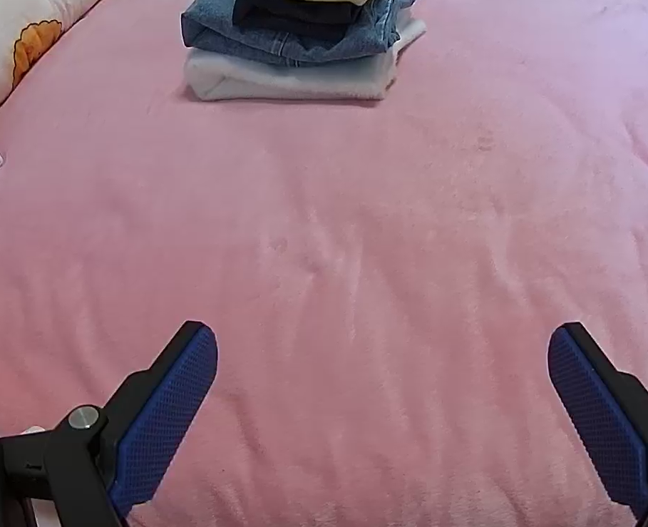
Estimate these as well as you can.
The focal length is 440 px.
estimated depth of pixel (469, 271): 366 millimeters
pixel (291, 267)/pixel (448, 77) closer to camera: pixel (291, 267)
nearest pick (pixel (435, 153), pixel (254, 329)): pixel (254, 329)
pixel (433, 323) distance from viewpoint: 344 millimeters
